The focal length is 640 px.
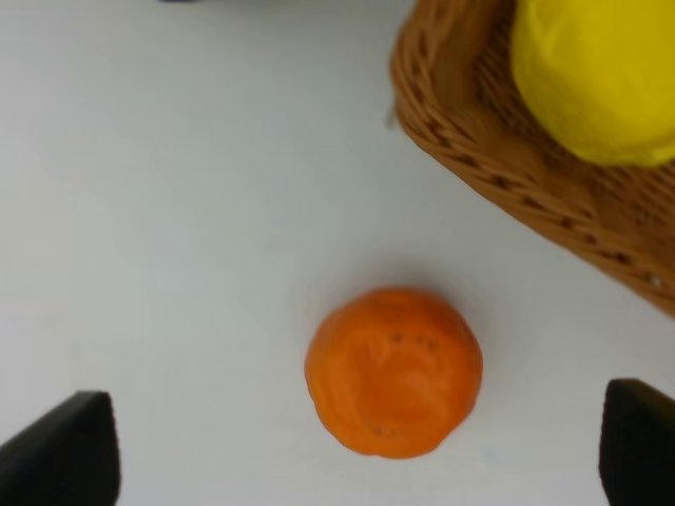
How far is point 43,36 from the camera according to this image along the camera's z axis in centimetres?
27.5

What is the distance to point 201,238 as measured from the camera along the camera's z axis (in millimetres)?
294

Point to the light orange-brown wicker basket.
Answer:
(496,158)

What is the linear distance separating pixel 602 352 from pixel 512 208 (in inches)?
4.47

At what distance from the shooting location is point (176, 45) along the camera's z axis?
280mm

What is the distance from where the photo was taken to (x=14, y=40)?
27.4cm

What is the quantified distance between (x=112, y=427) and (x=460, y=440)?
0.755 ft

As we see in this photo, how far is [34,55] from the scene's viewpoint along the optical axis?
10.86 inches

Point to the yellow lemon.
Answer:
[596, 79]

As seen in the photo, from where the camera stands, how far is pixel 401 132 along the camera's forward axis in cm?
30.0

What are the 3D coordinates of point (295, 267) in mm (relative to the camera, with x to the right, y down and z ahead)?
(-21, 6, 301)

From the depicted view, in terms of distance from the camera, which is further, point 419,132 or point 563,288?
point 563,288

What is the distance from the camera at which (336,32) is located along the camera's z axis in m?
0.291

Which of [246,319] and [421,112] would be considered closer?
[421,112]

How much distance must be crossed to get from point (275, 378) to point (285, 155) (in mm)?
106

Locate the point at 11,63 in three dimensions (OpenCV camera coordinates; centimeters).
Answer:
(-14.0, -8.1, 27.6)

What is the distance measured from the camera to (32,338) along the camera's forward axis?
0.965 ft

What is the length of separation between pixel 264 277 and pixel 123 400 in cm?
8.7
